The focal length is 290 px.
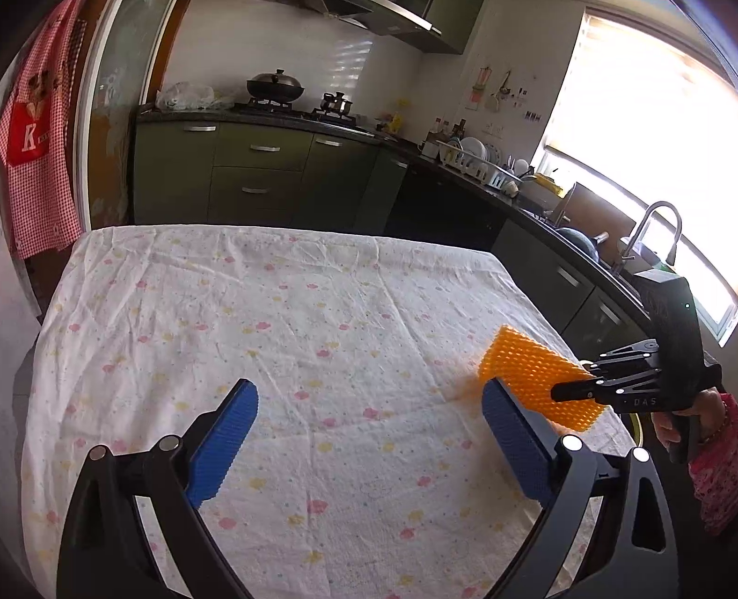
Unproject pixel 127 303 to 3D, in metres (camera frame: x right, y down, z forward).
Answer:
(-0.196, 0.002, 0.172)

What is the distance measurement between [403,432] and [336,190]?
4.894 ft

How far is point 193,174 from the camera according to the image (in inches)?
41.00

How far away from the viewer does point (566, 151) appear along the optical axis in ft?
3.67

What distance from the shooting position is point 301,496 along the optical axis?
0.410 ft

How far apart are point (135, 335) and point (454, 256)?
40.5cm

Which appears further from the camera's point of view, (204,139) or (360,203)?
(360,203)

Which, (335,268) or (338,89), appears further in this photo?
(338,89)

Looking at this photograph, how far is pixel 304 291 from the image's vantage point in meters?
0.27

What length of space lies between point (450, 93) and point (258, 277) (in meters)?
1.96

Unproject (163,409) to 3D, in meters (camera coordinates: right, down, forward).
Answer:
(-0.123, 0.065, 0.130)

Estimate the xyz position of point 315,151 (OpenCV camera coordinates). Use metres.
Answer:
(-0.263, -0.736, 1.282)

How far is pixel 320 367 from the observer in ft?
0.67

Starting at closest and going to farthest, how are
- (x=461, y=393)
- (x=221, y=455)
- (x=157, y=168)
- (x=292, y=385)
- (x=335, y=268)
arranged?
(x=221, y=455)
(x=292, y=385)
(x=461, y=393)
(x=335, y=268)
(x=157, y=168)

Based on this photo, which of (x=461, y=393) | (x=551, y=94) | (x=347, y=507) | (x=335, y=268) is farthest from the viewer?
(x=551, y=94)

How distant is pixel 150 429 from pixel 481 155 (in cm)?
163.5

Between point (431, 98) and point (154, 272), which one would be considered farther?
point (431, 98)

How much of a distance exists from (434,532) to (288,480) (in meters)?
0.09

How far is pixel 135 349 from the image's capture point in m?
0.15

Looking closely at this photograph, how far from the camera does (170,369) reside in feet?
0.50

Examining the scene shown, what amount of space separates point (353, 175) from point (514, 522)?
1583mm

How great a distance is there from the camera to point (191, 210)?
3.735 ft

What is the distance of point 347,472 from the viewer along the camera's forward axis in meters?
0.14
